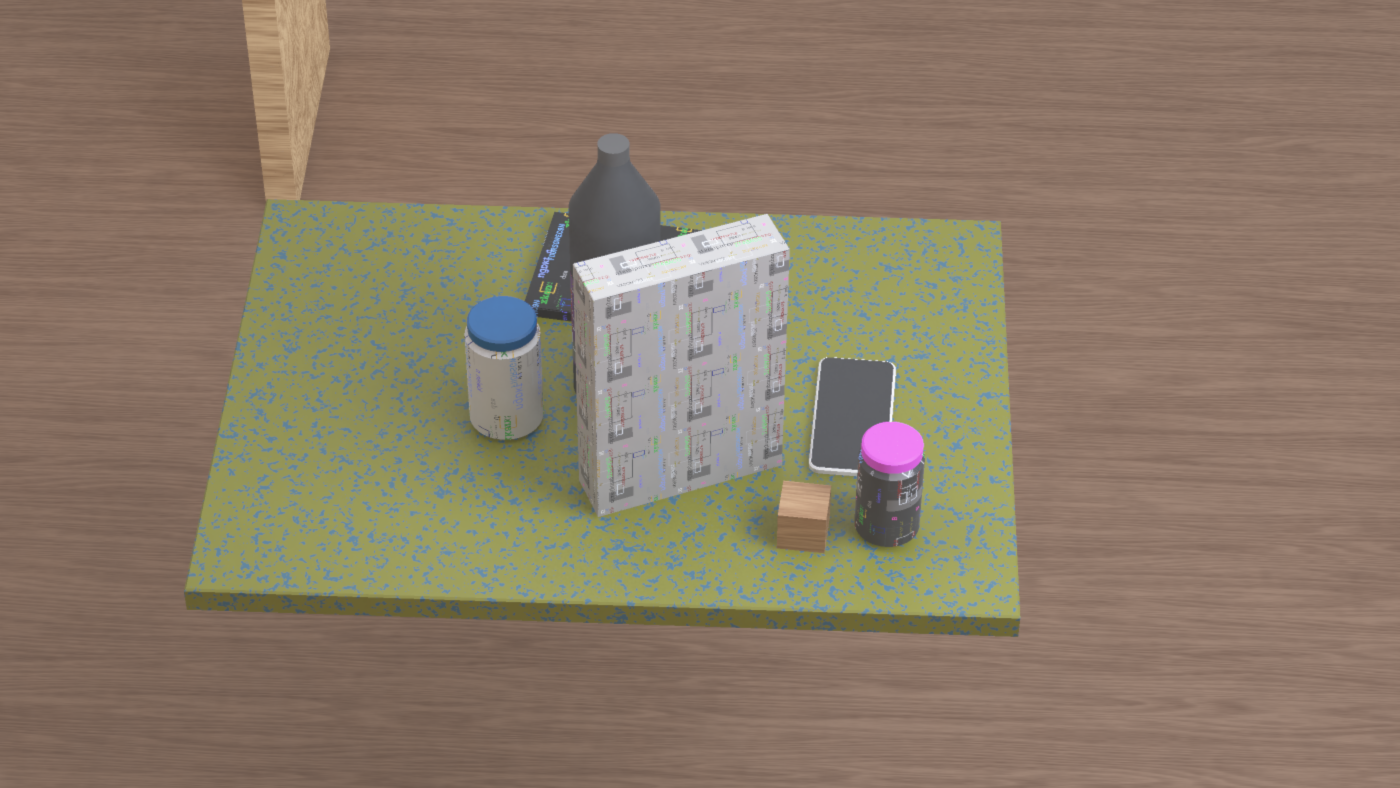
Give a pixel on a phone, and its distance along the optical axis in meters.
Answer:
(848,411), 3.074 meters

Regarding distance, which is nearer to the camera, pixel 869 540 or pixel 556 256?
pixel 869 540

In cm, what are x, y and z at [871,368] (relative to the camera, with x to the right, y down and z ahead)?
(17.3, -2.6, 311.8)

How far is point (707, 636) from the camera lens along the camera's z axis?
3838mm

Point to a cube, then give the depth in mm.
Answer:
(803,516), 2918 mm

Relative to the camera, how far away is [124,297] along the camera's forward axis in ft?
14.03

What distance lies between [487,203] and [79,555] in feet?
2.76

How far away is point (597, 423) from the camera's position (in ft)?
9.48

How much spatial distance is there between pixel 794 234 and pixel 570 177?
4.047 ft

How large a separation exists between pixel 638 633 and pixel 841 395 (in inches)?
32.91

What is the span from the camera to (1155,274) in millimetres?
4327

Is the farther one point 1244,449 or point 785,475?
point 1244,449

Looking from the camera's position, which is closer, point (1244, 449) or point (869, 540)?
point (869, 540)

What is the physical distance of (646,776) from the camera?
3.68 meters

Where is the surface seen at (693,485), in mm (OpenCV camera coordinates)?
(-6, 89, 3000)

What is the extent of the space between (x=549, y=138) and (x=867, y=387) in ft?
5.01

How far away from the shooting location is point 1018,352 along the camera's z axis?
4211 mm

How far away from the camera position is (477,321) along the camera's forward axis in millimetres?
2978

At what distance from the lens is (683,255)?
2.83 meters
